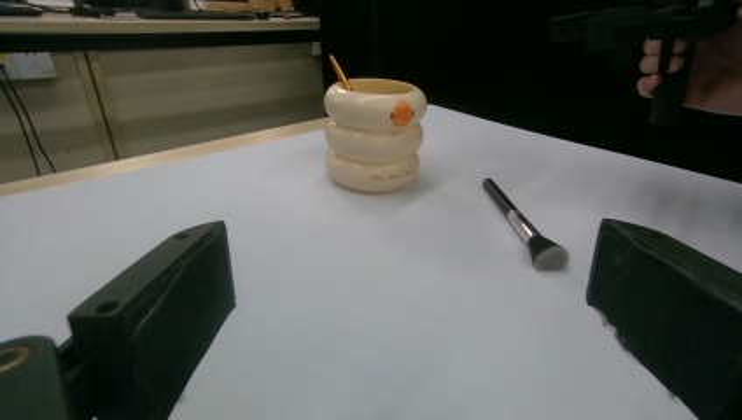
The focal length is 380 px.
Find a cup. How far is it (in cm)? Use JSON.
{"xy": [375, 133], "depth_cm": 35.7}
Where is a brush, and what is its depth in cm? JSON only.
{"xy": [524, 226], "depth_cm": 32.5}
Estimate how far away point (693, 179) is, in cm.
46.4
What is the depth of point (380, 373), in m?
0.201
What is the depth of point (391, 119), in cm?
34.4
